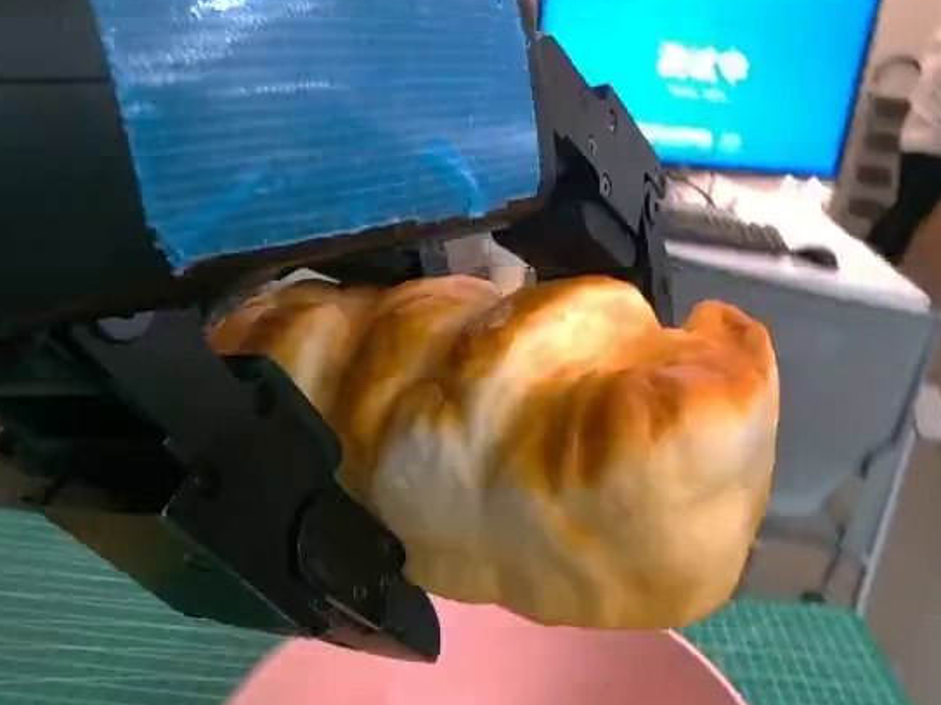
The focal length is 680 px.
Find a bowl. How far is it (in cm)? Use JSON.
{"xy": [512, 678], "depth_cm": 30.8}
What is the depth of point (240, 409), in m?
0.082
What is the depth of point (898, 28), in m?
3.409
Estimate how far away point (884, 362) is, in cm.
88.3
